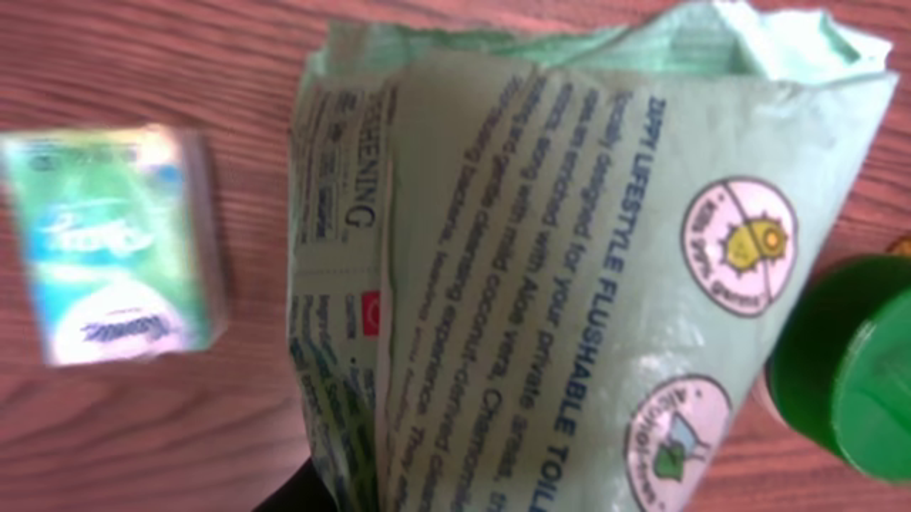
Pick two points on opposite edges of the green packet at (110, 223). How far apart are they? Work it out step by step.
Real size ≈ 7.2 cm
Opposite edges: (98, 130), (129, 358)
Size in pixels = sqrt((129 - 98)^2 + (358 - 130)^2) = 230 px
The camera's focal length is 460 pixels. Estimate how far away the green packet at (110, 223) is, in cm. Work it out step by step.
Distance from the camera = focal length * real size / size in pixels = 460 * 7.2 / 230 = 14.4 cm
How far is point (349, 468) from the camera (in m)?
0.064
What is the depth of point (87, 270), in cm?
14.2
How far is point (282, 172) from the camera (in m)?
0.171
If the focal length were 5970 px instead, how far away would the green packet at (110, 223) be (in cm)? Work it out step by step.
Distance from the camera = focal length * real size / size in pixels = 5970 * 7.2 / 230 = 186.9 cm
